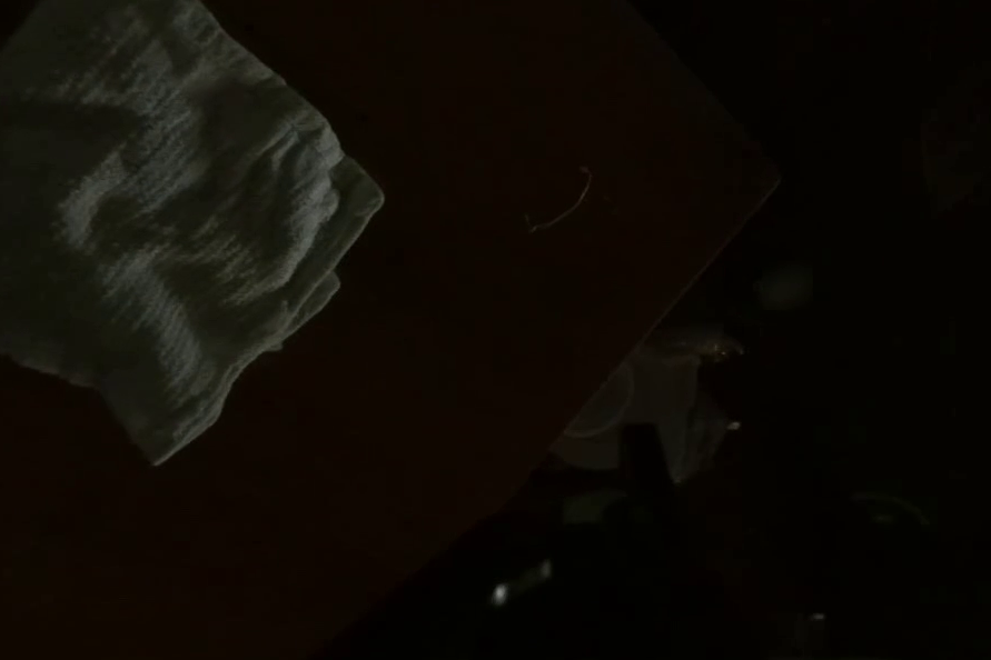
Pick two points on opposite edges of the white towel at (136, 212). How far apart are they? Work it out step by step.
Physical size ≈ 19.3 cm
Edge pixels: (24, 364), (252, 57)
Apparent size = √((252 − 24)² + (364 − 57)²) = 382 px
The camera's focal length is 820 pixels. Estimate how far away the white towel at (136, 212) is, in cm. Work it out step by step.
Depth = focal length × physical size / apparent size = 820 × 19.3 / 382 = 41.4 cm
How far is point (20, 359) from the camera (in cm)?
41.2
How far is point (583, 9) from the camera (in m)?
0.452
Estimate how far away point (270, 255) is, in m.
0.419
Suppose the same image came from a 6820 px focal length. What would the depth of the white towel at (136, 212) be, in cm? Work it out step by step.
Depth = focal length × physical size / apparent size = 6820 × 19.3 / 382 = 344.6 cm
